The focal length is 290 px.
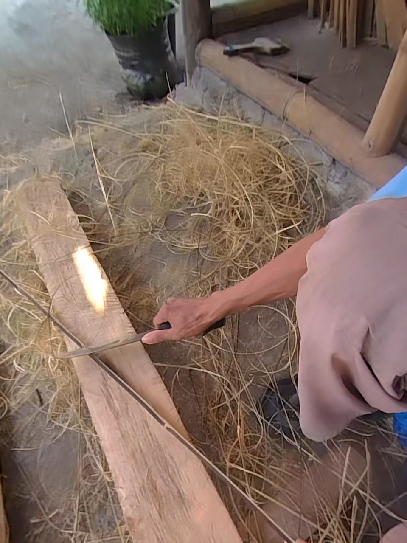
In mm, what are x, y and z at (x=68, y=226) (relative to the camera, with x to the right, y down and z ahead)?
(-327, -96, 772)

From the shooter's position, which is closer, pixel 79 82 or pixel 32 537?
pixel 32 537

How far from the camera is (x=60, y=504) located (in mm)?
470

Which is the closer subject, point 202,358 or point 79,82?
point 202,358

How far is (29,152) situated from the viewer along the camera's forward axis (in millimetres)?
1140

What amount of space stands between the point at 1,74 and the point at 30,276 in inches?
50.42

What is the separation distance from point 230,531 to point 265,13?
1.455 meters

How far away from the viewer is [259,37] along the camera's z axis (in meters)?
1.078

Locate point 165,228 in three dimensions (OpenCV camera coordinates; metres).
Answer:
(-0.101, -0.105, 0.848)

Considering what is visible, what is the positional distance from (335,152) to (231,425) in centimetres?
71.7

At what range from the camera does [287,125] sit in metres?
0.885

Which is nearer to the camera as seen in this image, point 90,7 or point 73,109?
point 90,7

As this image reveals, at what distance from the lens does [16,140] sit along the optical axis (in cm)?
126.2

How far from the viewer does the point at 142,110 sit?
1.281 m

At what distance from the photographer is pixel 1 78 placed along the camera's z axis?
1544 millimetres

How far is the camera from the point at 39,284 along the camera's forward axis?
75.5cm

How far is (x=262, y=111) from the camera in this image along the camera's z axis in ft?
3.299

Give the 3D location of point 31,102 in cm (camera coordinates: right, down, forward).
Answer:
(-70.6, -67.4, 140.9)

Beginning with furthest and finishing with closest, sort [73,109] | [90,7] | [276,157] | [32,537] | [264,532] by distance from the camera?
[73,109] > [90,7] > [276,157] > [32,537] > [264,532]

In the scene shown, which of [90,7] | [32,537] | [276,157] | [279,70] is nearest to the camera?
[32,537]

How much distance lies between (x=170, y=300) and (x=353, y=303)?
0.407 m

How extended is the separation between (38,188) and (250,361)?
30.46 inches

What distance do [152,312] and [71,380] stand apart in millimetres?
223
